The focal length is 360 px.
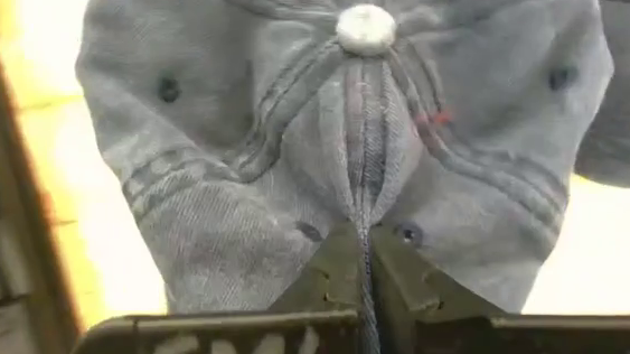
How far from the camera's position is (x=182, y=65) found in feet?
0.419

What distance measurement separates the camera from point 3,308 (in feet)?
0.537

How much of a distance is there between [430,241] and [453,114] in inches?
1.76

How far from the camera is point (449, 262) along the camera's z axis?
0.111 meters

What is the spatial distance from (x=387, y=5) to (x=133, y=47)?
8.9cm

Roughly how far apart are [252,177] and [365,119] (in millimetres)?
42

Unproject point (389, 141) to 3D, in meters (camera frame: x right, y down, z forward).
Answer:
(0.023, -0.011, 0.112)

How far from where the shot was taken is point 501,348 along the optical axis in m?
0.035

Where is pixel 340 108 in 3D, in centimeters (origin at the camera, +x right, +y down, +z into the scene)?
(0.8, -2.2, 11.5)

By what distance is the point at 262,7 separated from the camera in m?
0.127

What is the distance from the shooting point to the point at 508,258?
115 mm

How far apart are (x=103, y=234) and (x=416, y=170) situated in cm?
16.0

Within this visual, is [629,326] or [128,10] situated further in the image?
[128,10]

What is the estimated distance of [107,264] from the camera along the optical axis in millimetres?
190

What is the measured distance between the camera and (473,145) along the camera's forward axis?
12.2 cm

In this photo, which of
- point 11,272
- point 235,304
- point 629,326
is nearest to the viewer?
point 629,326

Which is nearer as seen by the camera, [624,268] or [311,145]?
[311,145]
